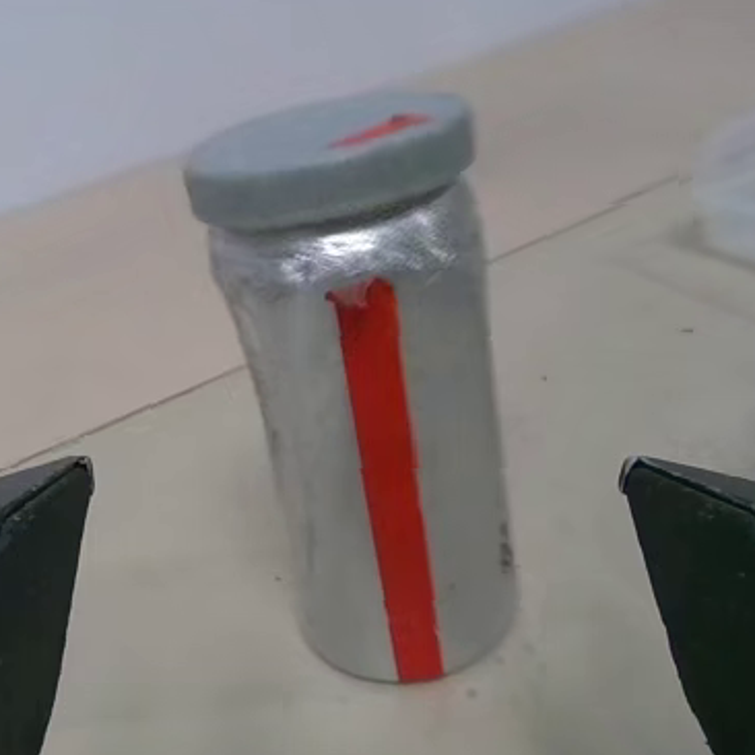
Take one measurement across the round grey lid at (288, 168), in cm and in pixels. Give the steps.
Physical size ≈ 4.6 cm
Edge pixels: (189, 190), (471, 130)
Apparent size = √((471 - 189)² + (190 - 130)²) = 288 px
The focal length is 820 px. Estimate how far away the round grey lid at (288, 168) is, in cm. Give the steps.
Depth = focal length × physical size / apparent size = 820 × 4.6 / 288 = 13.1 cm
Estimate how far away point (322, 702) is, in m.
0.174
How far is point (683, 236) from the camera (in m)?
0.312
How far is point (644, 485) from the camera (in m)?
0.100
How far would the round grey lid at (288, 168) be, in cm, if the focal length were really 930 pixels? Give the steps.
Depth = focal length × physical size / apparent size = 930 × 4.6 / 288 = 14.9 cm
